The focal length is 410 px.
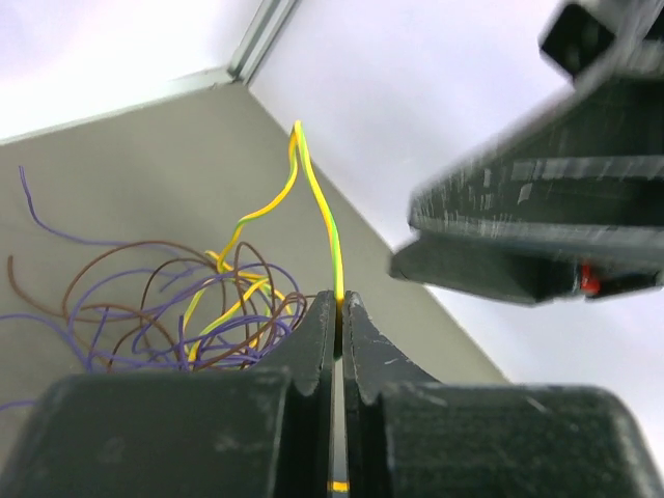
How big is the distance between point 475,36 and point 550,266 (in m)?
0.330

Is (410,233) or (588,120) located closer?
(588,120)

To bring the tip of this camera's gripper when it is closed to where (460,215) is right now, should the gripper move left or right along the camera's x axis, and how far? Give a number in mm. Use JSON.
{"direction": "right", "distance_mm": 39}

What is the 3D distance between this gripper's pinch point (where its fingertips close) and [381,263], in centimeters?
37.0

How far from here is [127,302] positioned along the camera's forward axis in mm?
309

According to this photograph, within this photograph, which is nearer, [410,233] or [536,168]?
[536,168]

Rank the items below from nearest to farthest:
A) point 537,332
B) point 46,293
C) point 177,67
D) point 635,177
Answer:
point 635,177 < point 46,293 < point 177,67 < point 537,332

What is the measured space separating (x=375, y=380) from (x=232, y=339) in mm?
294

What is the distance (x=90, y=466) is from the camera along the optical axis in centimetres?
3.0

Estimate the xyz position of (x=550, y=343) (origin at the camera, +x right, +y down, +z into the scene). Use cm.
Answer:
(28.2, 12.4, 53.2)

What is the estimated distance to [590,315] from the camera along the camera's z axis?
498 mm

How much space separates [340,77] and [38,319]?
0.419 m

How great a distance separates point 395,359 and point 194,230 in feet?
1.074

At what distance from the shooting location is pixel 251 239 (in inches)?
16.14

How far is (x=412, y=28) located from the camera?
45.4cm

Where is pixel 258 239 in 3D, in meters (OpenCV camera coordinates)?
(-0.080, -0.011, 0.416)

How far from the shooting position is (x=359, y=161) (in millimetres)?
552

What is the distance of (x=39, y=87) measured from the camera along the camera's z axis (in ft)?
1.122

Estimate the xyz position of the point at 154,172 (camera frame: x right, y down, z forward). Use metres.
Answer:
(-0.173, -0.073, 0.380)

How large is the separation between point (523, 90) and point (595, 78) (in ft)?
1.143

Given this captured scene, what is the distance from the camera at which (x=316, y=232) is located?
1.548ft

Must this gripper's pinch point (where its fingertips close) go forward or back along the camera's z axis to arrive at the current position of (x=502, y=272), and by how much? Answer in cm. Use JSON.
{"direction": "forward", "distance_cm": 6.7}

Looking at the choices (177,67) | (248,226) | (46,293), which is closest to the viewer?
(46,293)

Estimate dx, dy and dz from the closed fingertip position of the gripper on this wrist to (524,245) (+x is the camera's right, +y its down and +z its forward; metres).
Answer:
(0.057, -0.020, -0.025)

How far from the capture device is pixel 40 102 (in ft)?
1.147

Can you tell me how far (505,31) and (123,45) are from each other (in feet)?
1.241
